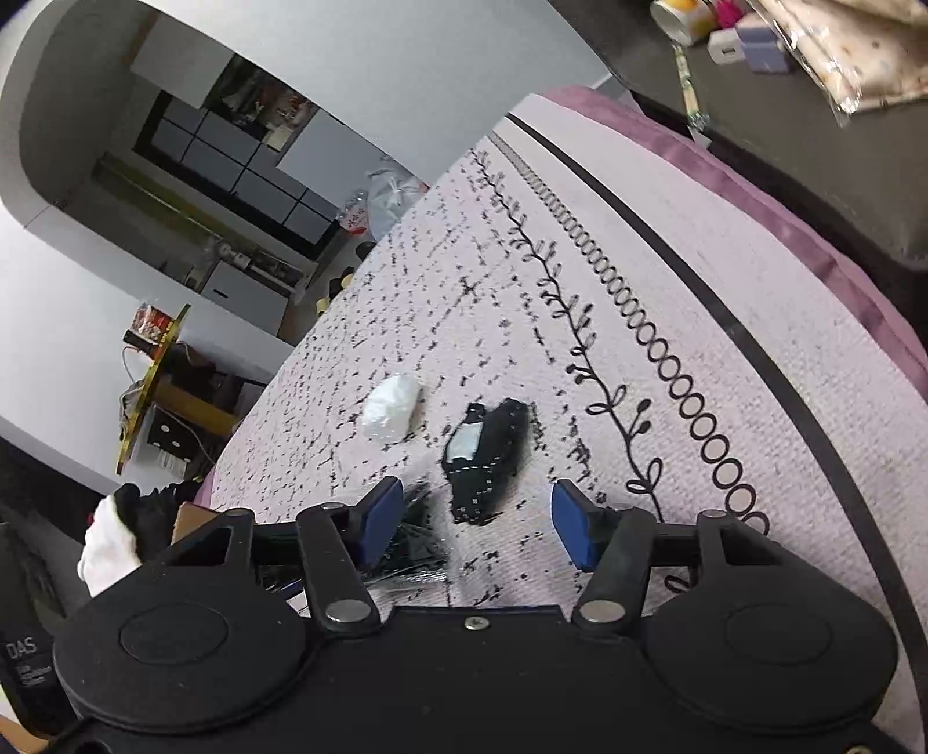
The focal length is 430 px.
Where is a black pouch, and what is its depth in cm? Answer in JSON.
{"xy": [485, 459], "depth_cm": 20.4}
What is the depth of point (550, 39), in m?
1.02
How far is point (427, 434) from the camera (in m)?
0.29
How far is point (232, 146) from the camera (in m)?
2.46
